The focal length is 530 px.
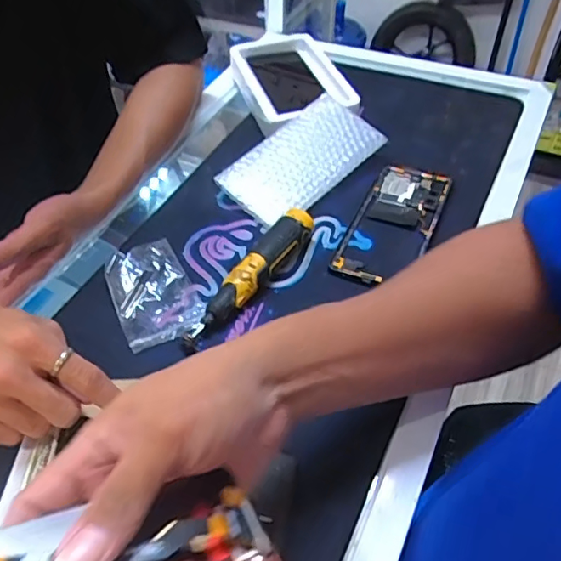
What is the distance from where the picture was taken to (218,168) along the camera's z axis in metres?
0.575

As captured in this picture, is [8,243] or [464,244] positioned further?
[8,243]

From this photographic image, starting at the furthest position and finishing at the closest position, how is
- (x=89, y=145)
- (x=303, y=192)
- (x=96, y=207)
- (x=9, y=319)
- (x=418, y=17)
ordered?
(x=418, y=17) → (x=89, y=145) → (x=303, y=192) → (x=96, y=207) → (x=9, y=319)

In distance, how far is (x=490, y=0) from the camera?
2.113 metres

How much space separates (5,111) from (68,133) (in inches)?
2.55

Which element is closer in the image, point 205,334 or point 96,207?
point 205,334

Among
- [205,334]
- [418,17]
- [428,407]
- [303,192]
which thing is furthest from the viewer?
[418,17]

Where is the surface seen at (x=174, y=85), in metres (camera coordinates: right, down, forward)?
(-0.112, -0.205, 0.566)

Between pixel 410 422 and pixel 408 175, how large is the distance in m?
0.267

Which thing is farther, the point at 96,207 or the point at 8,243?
the point at 96,207

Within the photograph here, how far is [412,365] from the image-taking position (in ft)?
1.035

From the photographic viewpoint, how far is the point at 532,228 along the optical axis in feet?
1.116

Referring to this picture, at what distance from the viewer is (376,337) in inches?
12.01

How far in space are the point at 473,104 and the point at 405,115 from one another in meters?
0.083

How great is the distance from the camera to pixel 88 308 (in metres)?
0.452

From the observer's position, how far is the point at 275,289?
46.4 cm

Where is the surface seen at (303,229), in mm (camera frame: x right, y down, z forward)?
(21, -45, 475)

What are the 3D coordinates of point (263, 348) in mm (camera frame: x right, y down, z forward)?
(-9, 35, 275)

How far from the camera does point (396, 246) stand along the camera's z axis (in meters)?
0.492

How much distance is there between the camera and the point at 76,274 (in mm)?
730

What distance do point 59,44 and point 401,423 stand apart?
1.610ft

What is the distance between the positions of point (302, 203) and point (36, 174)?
0.306 m

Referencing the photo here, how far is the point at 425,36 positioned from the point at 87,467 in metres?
2.466
